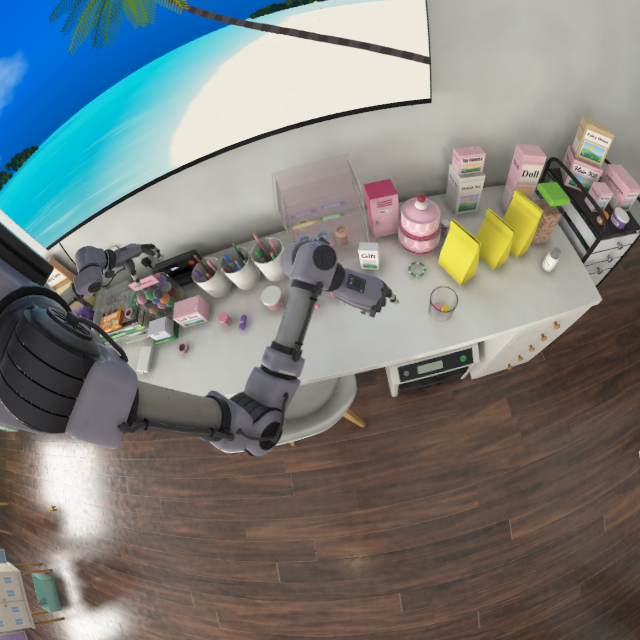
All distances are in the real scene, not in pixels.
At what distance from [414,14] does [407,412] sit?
157.3 centimetres

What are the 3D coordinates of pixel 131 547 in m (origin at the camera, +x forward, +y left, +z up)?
(1.349, 1.271, -1.534)

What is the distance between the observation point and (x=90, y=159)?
1.985 ft

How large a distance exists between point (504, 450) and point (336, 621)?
1255 mm

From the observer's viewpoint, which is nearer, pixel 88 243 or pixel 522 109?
pixel 522 109

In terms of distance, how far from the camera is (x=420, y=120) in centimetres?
77.8

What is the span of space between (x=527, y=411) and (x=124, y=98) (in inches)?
80.03

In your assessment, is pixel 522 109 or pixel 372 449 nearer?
pixel 522 109

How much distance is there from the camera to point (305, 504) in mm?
1342

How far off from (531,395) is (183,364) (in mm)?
1655

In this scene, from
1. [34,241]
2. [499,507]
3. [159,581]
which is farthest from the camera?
[159,581]

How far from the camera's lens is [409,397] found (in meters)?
1.47

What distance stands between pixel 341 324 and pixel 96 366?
2.441 ft

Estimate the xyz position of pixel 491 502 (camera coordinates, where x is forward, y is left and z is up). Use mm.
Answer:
(1137, -846, -900)

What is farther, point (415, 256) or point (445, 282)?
point (415, 256)

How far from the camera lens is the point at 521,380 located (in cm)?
135.4

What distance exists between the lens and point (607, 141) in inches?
22.21

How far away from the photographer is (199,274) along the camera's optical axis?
0.97 m

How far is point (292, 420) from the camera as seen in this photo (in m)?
1.10

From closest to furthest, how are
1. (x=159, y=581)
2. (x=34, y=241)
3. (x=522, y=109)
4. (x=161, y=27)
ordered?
(x=161, y=27)
(x=522, y=109)
(x=34, y=241)
(x=159, y=581)

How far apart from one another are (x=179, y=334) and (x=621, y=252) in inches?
71.46

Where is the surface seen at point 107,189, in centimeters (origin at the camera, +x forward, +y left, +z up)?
(71.4, 65.7, 40.3)

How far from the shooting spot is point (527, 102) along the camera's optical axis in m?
0.68
